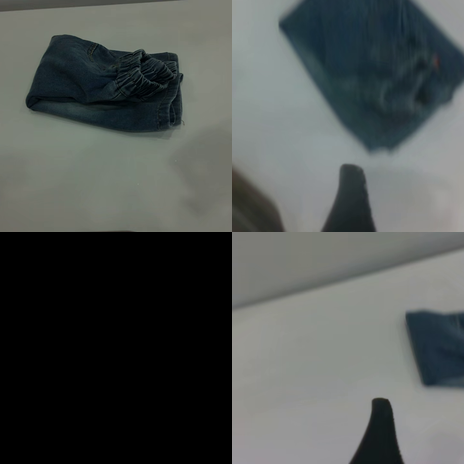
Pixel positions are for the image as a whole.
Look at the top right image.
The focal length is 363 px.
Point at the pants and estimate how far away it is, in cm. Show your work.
Pixel: (378, 59)
Edges: (325, 97), (419, 9)
Size in the image = √((419 − 325)² + (97 − 9)²) = 129 px
Actual size ≈ 19.0 cm
Depth = focal length × actual size ÷ size in the image = 363 × 19.0 ÷ 129 = 53.5 cm
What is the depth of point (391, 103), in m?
0.525
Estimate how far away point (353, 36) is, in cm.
54.5
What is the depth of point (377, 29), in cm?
54.2
